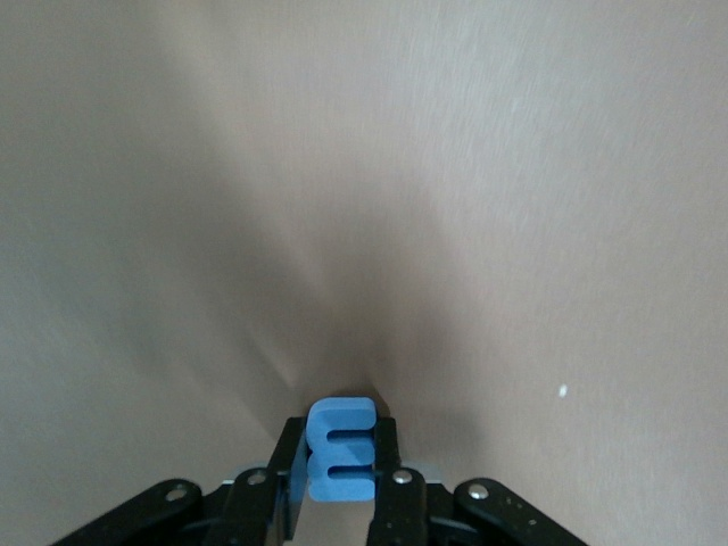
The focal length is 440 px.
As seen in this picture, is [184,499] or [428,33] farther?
[428,33]

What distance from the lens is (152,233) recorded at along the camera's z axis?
149 millimetres

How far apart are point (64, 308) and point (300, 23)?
127 mm

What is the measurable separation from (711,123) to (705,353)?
0.07 meters

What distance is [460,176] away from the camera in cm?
14.1

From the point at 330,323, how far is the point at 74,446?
0.11 metres

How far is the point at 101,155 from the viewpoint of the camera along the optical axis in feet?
0.48

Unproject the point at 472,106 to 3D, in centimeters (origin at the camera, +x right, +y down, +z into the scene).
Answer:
(3.3, -5.4, 13.7)

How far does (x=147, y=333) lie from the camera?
156 mm

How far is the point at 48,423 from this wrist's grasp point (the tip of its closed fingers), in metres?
0.11

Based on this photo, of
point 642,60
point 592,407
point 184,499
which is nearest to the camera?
point 184,499

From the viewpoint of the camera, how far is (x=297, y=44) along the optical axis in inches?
5.37

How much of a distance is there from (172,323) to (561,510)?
157mm

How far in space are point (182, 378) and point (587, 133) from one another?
0.16 meters

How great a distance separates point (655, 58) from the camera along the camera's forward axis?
0.13 m

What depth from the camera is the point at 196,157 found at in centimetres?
14.4

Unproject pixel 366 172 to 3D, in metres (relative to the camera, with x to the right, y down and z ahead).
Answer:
(0.000, -0.034, 0.143)

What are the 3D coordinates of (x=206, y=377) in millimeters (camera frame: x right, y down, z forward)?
(-58, 36, 158)

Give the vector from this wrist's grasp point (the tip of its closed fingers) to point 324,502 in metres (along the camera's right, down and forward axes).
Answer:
(-0.006, 0.022, 0.000)

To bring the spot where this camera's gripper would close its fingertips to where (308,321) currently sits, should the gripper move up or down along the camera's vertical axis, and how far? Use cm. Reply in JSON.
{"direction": "up", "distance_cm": 4.7}

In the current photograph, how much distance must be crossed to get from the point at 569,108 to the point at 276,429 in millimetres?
146

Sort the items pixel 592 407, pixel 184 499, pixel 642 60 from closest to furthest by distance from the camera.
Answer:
pixel 184 499 → pixel 642 60 → pixel 592 407

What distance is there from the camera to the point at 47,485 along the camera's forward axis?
6.68 inches

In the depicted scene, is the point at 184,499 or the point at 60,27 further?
the point at 60,27

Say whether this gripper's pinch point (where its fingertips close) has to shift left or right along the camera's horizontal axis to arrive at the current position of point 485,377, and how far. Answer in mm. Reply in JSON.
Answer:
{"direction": "right", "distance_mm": 51}

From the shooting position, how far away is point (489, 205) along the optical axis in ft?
0.47

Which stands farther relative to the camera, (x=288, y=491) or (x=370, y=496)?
(x=370, y=496)
